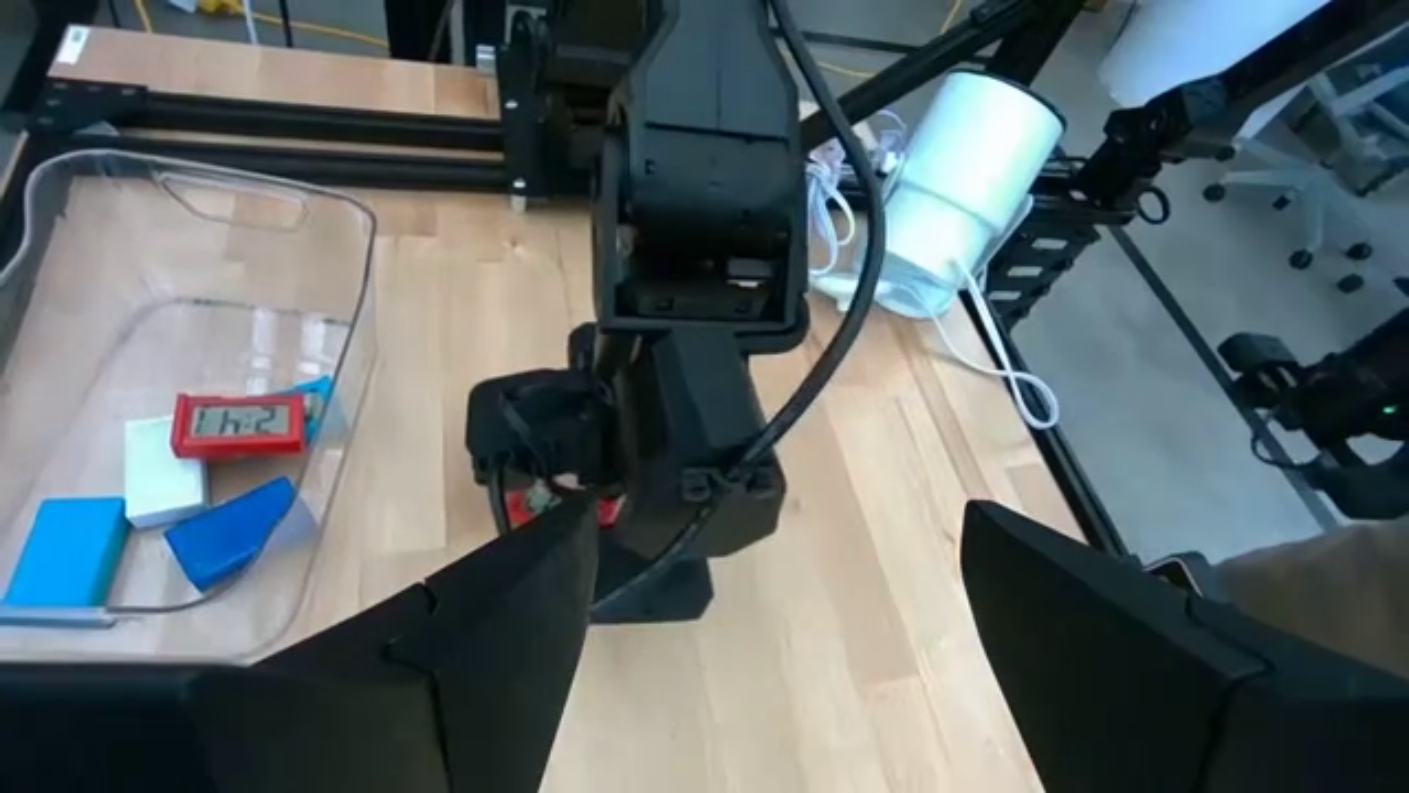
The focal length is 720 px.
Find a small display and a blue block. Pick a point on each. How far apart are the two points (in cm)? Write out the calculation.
Small display: at (227, 426), depth: about 40.3 cm
Blue block: at (71, 553), depth: about 35.6 cm
Difference across the image: about 7.9 cm
Depth difference = 40.3 - 35.6 = 4.7 cm
Total distance = sqrt(difference across the image^2 + depth difference^2) = sqrt(7.9^2 + 4.7^2) = 9.2 cm
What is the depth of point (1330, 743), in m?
0.05
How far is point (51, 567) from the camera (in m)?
0.35
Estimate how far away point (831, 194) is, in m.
0.66
